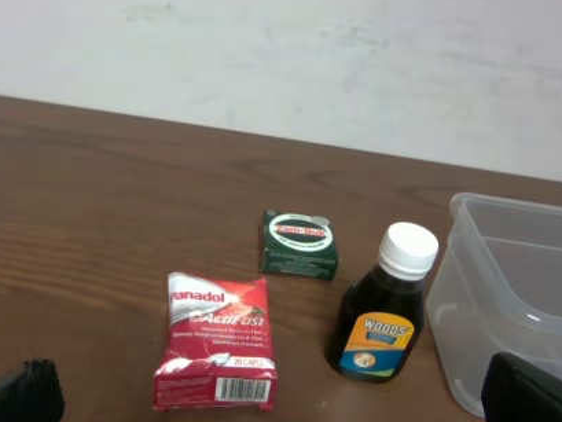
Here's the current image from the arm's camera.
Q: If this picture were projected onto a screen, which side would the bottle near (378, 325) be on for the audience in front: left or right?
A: right
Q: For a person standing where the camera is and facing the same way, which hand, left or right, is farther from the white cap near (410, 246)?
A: left
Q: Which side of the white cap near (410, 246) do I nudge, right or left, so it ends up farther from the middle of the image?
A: left
